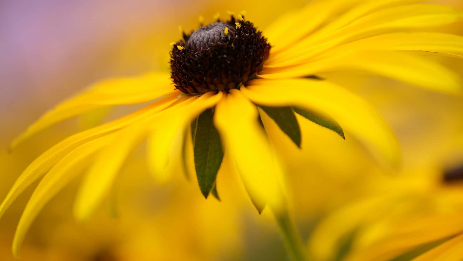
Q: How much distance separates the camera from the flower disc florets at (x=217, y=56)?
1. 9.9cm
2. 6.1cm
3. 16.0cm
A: 1. 9.9cm
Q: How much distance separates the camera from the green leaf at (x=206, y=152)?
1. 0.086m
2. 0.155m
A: 1. 0.086m
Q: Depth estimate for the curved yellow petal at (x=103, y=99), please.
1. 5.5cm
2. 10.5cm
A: 2. 10.5cm
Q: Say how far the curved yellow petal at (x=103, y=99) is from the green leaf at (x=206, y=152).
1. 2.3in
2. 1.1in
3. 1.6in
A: 2. 1.1in
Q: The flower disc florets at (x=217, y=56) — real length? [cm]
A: 1.6cm
